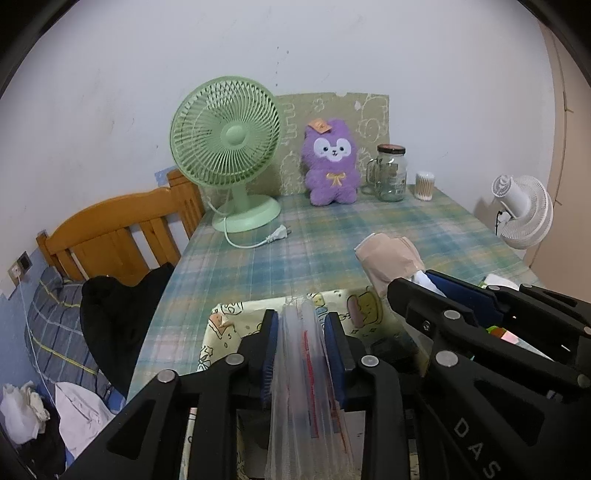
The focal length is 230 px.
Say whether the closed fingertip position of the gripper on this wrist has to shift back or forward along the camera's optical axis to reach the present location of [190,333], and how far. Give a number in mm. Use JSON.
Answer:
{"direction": "forward", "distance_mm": 147}

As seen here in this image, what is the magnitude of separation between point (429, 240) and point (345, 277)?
199 mm

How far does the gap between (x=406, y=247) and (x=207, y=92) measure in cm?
37.8

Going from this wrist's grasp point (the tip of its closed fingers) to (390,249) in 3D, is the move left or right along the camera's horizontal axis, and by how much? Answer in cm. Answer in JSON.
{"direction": "right", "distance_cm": 5.4}

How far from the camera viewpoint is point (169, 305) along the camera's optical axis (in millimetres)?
322

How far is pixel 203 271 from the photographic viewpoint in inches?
15.18

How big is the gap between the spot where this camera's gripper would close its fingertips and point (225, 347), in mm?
86

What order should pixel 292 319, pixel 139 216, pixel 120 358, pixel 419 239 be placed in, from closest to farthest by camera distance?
pixel 292 319 → pixel 419 239 → pixel 120 358 → pixel 139 216

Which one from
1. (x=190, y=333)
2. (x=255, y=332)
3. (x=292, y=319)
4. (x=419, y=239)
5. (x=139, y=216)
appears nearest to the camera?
(x=292, y=319)

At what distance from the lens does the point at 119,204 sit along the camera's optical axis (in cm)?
53.9

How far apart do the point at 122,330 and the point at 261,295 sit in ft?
1.789

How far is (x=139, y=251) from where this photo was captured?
66.7 centimetres

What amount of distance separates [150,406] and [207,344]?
106 mm

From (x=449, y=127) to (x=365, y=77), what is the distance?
321mm

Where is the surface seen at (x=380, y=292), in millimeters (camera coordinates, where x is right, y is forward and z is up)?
(49, 128, -20)

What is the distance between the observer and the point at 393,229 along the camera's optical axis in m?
0.429

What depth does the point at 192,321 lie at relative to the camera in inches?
11.59

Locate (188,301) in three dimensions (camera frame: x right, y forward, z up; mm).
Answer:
(-173, 328, -68)

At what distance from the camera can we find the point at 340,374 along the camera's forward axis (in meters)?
0.073

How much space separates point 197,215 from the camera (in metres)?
0.593

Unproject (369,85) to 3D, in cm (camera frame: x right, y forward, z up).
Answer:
(18.9, 45.2, 45.9)

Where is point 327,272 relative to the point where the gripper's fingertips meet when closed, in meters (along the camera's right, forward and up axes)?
(0.046, 0.221, 0.013)

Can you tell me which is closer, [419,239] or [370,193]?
[419,239]

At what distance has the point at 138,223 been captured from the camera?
0.589 metres

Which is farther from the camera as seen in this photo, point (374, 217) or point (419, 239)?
point (374, 217)

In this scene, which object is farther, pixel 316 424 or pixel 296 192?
pixel 296 192

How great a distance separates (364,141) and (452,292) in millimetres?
575
